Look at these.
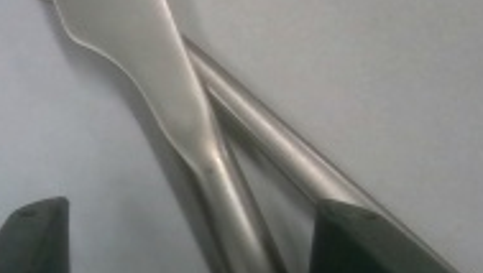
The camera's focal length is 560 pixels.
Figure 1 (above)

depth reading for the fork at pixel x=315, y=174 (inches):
5
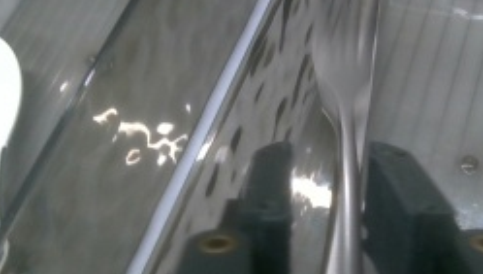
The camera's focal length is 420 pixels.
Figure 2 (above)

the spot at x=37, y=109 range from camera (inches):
9
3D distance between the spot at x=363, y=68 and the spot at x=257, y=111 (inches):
3
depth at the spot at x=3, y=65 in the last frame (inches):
9
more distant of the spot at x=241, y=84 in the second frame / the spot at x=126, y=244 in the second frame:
spot at x=126, y=244 in the second frame
